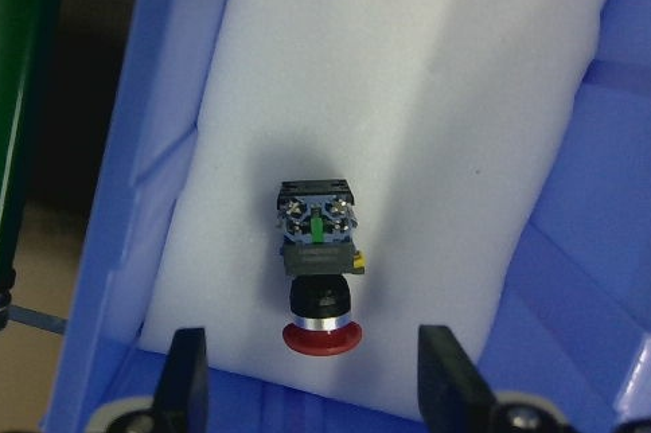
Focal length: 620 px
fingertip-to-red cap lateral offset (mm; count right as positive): 10
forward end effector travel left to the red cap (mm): 125
